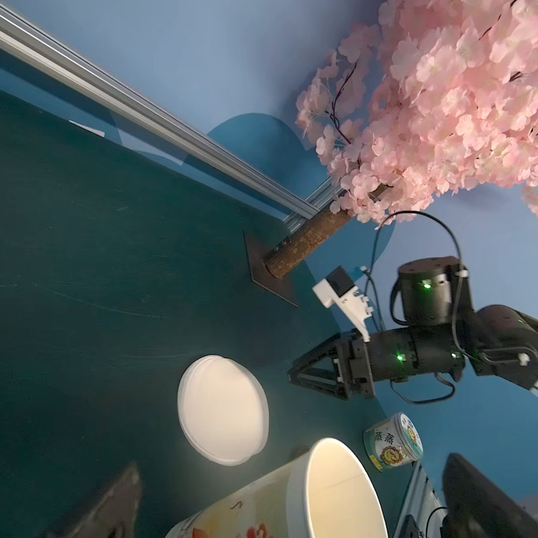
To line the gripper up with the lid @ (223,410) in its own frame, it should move 3 inches left and 8 inches down.
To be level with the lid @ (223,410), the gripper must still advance 8 inches.
